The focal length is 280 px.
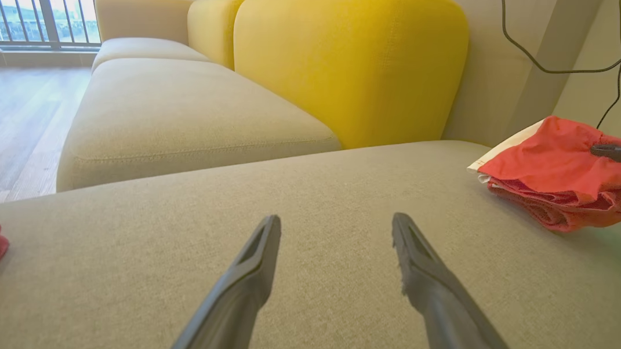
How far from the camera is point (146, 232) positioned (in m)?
0.252

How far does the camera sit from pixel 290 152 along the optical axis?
0.645m

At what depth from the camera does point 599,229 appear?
32.9 centimetres

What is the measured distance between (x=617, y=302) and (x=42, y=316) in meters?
0.462

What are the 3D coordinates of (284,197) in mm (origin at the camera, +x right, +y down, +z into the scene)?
(-27, 26, 316)

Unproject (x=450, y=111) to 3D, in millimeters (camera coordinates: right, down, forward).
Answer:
(404, -184, 802)

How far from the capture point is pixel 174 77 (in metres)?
0.999

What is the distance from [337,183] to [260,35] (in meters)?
1.057

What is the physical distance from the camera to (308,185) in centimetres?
35.0

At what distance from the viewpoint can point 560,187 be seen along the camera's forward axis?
290 millimetres

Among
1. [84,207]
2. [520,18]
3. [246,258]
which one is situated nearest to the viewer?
[246,258]

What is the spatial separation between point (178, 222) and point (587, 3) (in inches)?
39.11

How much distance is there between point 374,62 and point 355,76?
62 millimetres

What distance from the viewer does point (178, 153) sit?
0.538 meters

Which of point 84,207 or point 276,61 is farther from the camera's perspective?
point 276,61

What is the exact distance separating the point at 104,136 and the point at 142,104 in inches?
6.63

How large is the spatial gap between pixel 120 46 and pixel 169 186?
74.05 inches

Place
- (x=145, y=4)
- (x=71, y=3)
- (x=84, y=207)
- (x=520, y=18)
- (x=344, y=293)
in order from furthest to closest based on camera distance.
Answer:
(x=71, y=3) > (x=145, y=4) > (x=520, y=18) > (x=84, y=207) > (x=344, y=293)

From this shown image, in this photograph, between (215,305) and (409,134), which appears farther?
(409,134)

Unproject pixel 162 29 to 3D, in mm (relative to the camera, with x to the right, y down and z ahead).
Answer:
(-1191, -1174, 2459)

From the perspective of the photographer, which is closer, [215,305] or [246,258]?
[215,305]

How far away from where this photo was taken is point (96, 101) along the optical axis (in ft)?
2.339

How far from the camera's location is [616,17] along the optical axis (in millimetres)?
643
